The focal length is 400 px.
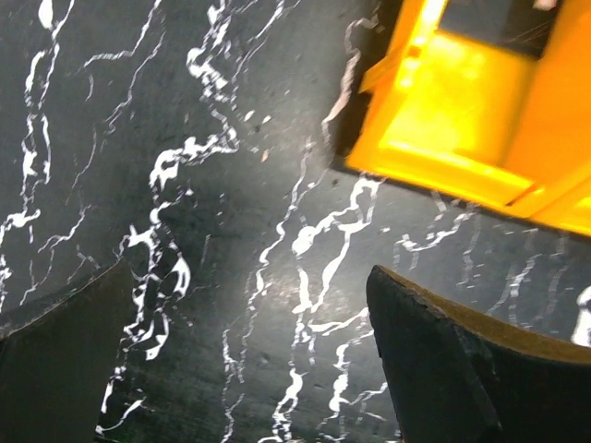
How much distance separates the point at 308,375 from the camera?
0.958 ft

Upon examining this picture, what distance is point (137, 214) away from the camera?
26.2 centimetres

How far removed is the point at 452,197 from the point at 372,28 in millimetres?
127

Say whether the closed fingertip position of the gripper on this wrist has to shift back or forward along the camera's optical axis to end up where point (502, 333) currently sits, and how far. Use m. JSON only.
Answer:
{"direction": "back", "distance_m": 0.059}

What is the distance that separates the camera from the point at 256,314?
281 millimetres

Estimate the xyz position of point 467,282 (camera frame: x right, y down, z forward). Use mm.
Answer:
(122, 44, 299)

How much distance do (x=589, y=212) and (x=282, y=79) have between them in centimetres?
20.4

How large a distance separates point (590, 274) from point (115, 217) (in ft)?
1.118

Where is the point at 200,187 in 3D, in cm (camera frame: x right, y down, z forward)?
(-6.4, -2.3, 26.6)

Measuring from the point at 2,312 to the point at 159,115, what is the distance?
17.7 centimetres

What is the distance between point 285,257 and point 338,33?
0.502 ft

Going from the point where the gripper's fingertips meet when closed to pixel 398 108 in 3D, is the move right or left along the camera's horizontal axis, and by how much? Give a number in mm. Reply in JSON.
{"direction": "right", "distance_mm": 70}

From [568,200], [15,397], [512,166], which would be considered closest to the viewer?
[15,397]

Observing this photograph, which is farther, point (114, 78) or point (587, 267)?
point (587, 267)

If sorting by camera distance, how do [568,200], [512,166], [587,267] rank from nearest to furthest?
1. [568,200]
2. [512,166]
3. [587,267]

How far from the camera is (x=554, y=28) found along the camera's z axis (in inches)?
10.88

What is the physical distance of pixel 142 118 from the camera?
0.838 feet

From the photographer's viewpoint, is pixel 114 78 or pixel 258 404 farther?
pixel 258 404

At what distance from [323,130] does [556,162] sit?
0.444ft

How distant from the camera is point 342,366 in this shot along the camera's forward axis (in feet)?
0.966

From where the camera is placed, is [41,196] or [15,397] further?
[41,196]

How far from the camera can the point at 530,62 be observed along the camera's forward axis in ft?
0.922

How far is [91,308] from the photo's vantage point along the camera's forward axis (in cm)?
10.8

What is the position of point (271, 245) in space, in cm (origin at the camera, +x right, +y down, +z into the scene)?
(-1.7, 1.6, 27.7)

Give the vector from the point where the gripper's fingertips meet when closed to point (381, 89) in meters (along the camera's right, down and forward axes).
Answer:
(0.065, -0.091, 0.076)

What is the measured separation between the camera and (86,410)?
104 mm

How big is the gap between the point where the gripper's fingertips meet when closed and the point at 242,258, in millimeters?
129
